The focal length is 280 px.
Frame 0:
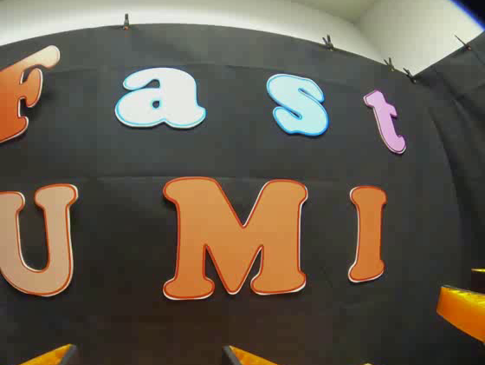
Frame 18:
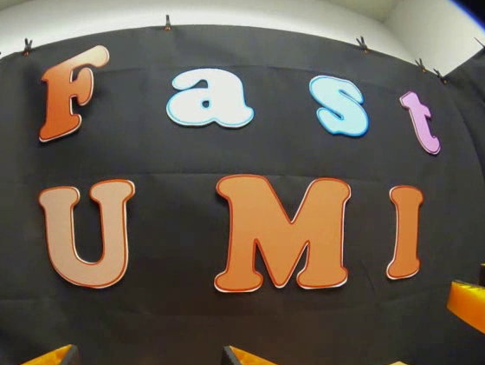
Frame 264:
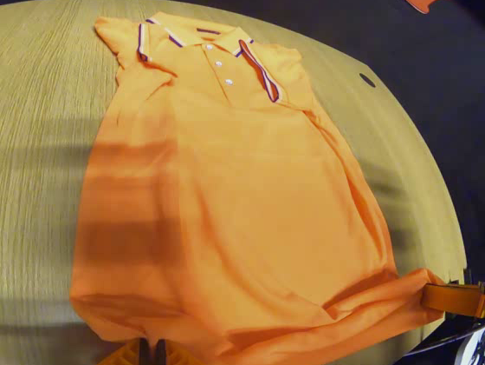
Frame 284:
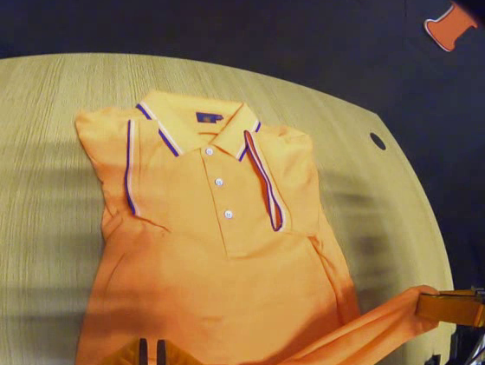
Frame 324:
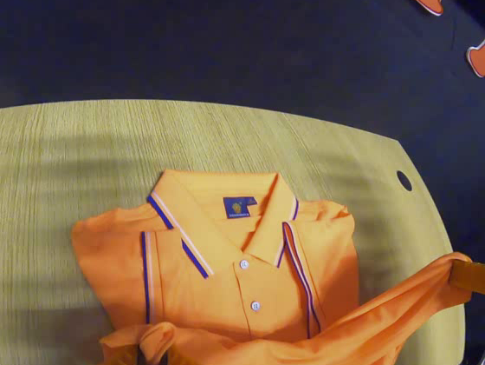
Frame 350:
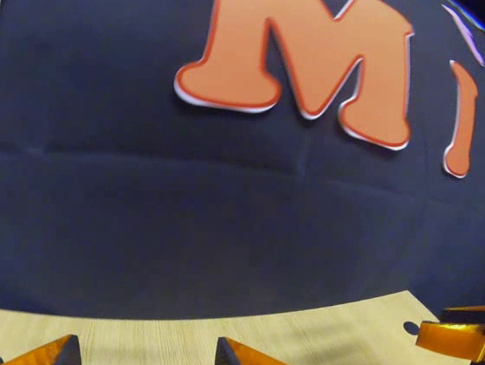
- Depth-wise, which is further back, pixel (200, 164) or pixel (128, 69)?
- pixel (200, 164)
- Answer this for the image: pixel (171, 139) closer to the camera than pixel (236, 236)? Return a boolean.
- true
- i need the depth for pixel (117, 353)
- 12.8 in
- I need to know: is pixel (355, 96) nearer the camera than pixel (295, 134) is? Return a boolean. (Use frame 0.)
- false
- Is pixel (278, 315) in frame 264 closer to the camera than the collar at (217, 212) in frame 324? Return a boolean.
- true
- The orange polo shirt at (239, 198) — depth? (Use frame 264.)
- 9.9 in
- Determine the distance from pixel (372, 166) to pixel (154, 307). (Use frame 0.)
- 34.2 in
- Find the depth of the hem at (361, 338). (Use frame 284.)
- 10.3 in
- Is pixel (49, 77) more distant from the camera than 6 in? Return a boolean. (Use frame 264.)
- true
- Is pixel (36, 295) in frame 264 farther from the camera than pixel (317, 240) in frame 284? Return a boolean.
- false
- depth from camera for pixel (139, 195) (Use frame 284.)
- 10.4 in
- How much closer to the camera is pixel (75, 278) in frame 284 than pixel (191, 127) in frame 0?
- 20.6 in
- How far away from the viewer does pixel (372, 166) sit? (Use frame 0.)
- 36.4 in
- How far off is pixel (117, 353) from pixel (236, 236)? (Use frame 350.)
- 11.3 in
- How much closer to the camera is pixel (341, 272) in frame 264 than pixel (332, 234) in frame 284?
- 3.5 in
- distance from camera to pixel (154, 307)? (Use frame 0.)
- 22.5 in
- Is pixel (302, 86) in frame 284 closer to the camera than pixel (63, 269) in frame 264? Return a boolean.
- false
